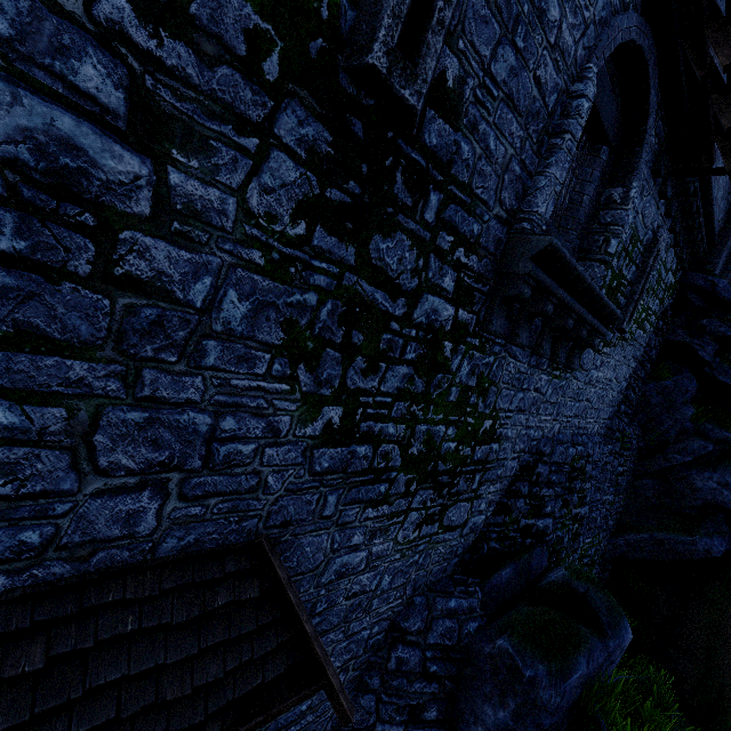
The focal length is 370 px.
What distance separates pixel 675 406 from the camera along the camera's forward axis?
13.6 m

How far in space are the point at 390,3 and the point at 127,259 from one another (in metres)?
2.70

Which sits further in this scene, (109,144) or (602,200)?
(602,200)

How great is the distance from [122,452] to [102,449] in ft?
0.43

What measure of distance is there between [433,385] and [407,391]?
1.69 feet

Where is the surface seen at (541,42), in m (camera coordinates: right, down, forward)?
(2.03, -3.71, 4.20)

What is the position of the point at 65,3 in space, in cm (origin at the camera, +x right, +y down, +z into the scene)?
(-150, -180, 182)

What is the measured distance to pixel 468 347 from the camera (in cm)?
519

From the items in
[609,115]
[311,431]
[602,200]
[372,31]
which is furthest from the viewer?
[602,200]

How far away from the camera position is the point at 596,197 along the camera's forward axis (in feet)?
23.7

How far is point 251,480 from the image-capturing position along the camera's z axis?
346 centimetres

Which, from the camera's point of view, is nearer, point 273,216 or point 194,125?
point 194,125

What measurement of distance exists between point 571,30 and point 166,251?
551cm

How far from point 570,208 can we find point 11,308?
8.12 meters

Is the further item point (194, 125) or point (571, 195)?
point (571, 195)

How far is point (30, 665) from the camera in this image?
242 centimetres

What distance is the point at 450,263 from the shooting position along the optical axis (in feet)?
14.3

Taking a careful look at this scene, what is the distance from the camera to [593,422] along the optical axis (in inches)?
426

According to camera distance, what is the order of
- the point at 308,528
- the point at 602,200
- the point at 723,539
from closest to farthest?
the point at 308,528
the point at 602,200
the point at 723,539

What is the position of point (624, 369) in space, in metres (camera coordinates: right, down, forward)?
(7.96, 0.12, 11.25)

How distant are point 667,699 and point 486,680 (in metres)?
5.97

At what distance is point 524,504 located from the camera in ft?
27.5

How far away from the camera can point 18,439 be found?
88.0 inches
